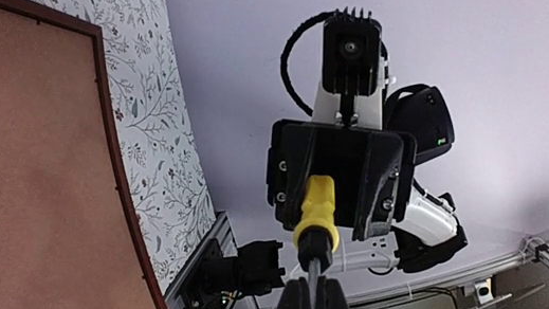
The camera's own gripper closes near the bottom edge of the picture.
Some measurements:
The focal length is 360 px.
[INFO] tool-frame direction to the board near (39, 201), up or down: down
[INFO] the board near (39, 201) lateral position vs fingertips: 24.5 cm to the left
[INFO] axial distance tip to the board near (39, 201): 13.2 cm
